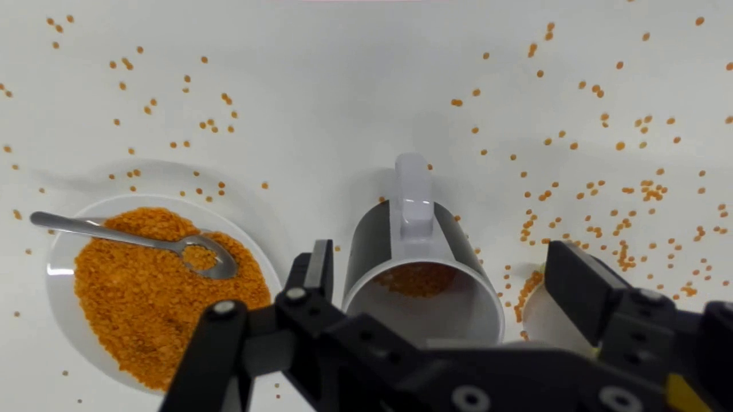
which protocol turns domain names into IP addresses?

DNS

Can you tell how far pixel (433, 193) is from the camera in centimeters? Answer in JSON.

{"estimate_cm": 28.3}

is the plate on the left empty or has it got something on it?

It's holding a big pile of small orange grains, with a spoon resting on top.

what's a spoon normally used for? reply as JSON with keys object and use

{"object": "spoon", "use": "scooping, stirring and eating food"}

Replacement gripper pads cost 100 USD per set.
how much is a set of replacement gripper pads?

A set of replacement gripper pads costs 100 USD.

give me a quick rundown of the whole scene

A white surface has small orange grains scattered over it, with a plate of the same grains and a metal spoon on the left. A dark mug with a white handle and some grains inside is near the middle. Black gripper parts cover the bottom, and a partly hidden white object sits behind them on the right.

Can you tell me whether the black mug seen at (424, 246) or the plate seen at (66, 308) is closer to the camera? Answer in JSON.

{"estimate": "black mug"}

